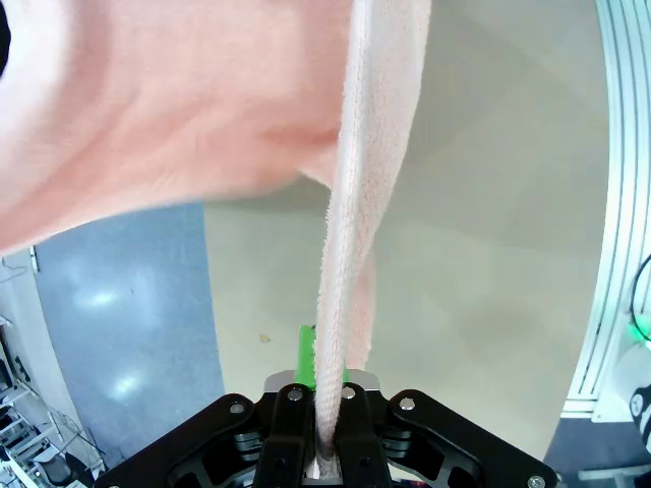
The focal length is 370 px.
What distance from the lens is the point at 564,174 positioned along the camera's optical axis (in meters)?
0.39

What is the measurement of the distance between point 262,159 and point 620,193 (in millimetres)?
583

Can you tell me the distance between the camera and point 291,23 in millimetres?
428

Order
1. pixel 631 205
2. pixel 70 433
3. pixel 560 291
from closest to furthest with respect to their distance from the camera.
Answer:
pixel 560 291 → pixel 631 205 → pixel 70 433

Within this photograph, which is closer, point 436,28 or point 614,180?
point 436,28

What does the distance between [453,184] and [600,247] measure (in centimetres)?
22.1

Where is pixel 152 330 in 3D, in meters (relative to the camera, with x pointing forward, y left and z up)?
(1.987, 1.023, -0.478)

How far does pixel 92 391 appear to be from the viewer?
250.4cm

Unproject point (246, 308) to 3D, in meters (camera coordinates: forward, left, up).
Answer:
(0.600, 0.130, -0.097)

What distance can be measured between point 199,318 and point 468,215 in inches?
64.90

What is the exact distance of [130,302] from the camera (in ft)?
6.59

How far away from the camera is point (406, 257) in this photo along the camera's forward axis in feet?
1.60

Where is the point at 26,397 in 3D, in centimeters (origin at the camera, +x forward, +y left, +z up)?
(323.6, 370.5, -182.7)

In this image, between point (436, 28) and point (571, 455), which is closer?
point (436, 28)

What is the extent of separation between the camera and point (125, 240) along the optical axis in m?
1.91

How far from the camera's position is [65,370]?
8.591 feet

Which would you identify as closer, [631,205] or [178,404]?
[631,205]

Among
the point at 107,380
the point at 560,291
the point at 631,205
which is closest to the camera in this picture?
the point at 560,291

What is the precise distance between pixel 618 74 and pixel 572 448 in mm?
1699

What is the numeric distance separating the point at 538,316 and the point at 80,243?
2538 mm

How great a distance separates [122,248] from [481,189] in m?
2.03

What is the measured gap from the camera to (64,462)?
2.37 metres

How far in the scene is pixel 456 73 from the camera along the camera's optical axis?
409mm
